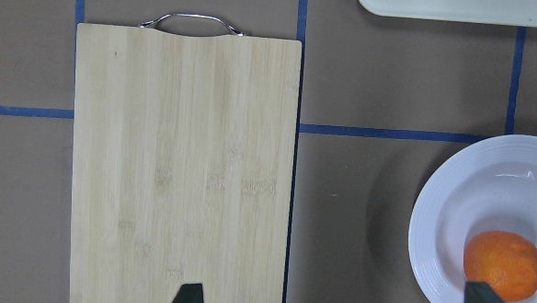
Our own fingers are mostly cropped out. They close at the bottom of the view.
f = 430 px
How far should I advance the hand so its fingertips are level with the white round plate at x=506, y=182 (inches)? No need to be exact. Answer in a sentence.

Along the gripper's pointing direction, the white round plate at x=506, y=182 lies ahead of the fingertips by 13 inches.

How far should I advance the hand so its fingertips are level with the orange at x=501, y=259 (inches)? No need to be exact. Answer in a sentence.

Along the gripper's pointing direction, the orange at x=501, y=259 lies ahead of the fingertips by 10 inches.

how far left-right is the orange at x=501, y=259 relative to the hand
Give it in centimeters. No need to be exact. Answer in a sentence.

The lateral move that lines the hand up with the orange at x=501, y=259 is 19 centimeters to the right.

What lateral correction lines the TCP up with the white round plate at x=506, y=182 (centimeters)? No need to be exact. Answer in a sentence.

To be in line with the white round plate at x=506, y=182, the fingertips should slide 22 centimeters to the right.

